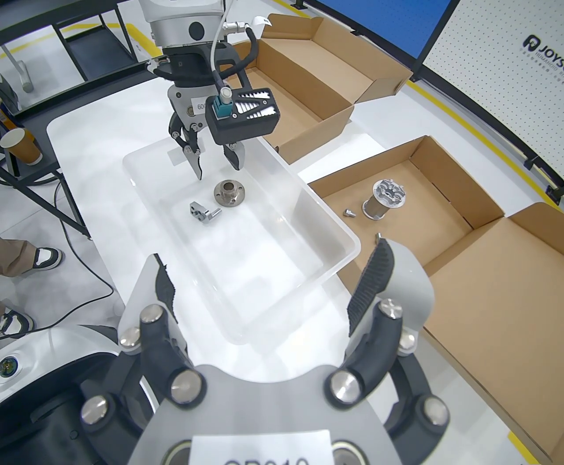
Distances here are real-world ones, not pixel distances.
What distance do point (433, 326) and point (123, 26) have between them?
222.0 cm

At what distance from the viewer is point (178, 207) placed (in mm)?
367

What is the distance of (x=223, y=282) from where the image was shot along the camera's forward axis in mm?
327

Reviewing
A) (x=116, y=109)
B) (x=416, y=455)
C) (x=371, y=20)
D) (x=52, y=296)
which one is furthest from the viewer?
(x=371, y=20)

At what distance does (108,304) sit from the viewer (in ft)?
2.88

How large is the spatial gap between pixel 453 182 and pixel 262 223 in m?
0.40

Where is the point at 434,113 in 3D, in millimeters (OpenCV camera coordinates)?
(1311, -1005, 1625)

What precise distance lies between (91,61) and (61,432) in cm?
231.6

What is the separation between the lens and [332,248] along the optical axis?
321mm

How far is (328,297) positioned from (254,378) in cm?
15.3

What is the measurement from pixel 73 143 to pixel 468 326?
29.04 inches

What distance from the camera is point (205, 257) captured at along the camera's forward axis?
1.111 ft

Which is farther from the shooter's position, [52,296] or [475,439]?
[52,296]

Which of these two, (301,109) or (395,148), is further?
(301,109)

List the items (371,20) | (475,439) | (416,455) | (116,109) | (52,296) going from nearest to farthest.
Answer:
(416,455), (475,439), (116,109), (52,296), (371,20)

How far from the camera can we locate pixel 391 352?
0.07 metres

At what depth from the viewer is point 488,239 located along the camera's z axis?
323 millimetres

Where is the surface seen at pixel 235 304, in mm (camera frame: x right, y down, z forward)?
(-59, 104, 317)

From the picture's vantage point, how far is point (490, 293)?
0.27 metres

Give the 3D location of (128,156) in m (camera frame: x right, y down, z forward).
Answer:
(-0.206, -0.110, 0.287)

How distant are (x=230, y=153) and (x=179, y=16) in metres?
0.17

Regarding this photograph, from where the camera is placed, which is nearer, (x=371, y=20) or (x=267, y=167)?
(x=267, y=167)

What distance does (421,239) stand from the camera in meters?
0.39
